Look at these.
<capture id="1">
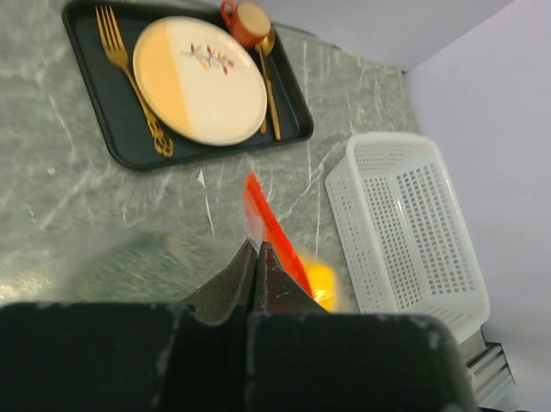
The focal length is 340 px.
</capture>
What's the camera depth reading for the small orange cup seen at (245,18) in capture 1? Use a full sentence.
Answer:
Relative to the camera, the small orange cup seen at (245,18) in capture 1 sits at a depth of 20.8in.
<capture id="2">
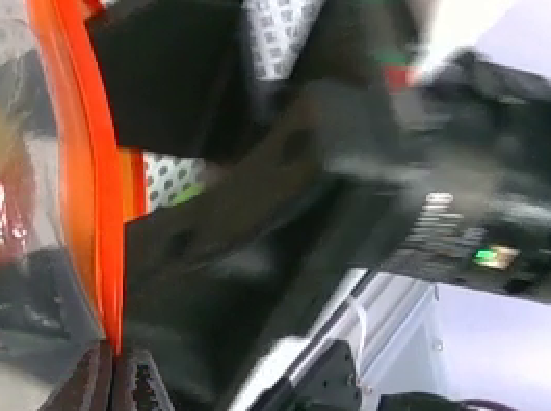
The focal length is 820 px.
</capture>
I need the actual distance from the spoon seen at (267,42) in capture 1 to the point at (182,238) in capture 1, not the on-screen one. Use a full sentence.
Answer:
In the real scene, the spoon seen at (267,42) in capture 1 and the point at (182,238) in capture 1 are separated by 15.0in, point to point.
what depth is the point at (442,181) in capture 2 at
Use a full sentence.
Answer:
Judging by eye, the point at (442,181) in capture 2 is 7.8in from the camera.
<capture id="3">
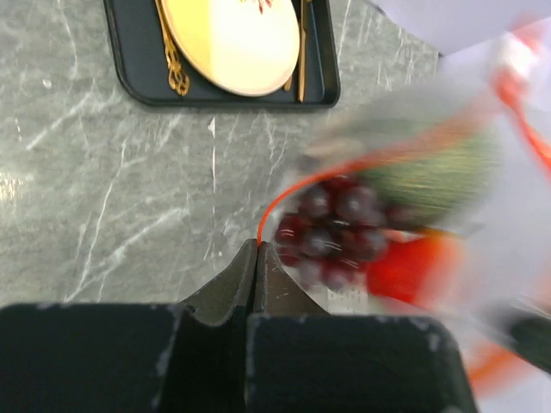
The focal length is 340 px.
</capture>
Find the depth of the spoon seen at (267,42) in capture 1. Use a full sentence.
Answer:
The camera's distance to the spoon seen at (267,42) in capture 1 comes out to 23.1in.
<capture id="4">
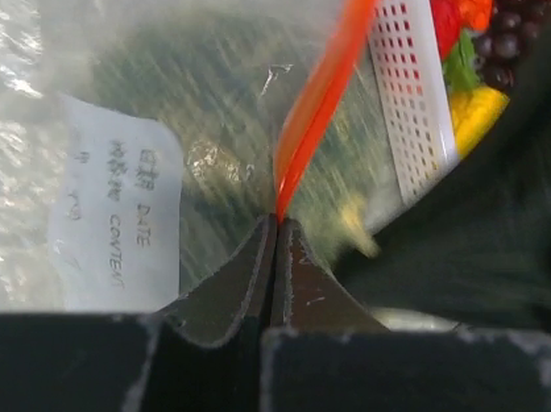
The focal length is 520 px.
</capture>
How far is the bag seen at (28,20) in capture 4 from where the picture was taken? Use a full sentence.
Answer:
In camera coordinates, the bag seen at (28,20) in capture 4 has a depth of 11.2in.
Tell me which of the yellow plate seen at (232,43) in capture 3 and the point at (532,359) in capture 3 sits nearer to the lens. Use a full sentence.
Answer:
Comparing how far the yellow plate seen at (232,43) in capture 3 and the point at (532,359) in capture 3 are from the camera, the nearer is the point at (532,359) in capture 3.
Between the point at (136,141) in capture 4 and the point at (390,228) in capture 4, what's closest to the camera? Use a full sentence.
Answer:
For the point at (136,141) in capture 4 versus the point at (390,228) in capture 4, closer to the camera is the point at (390,228) in capture 4.
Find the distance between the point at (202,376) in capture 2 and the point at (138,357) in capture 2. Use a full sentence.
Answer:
The distance separating the point at (202,376) in capture 2 and the point at (138,357) in capture 2 is roughly 2.5in.
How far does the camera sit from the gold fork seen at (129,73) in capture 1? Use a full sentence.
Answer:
Along the camera's viewing axis, the gold fork seen at (129,73) in capture 1 is 17.7in out.
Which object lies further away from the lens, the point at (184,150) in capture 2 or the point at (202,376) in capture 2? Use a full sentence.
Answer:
Comparing how far the point at (184,150) in capture 2 and the point at (202,376) in capture 2 are from the camera, the farther is the point at (184,150) in capture 2.
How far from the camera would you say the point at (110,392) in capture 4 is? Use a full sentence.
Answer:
Judging by eye, the point at (110,392) in capture 4 is 1.3in from the camera.
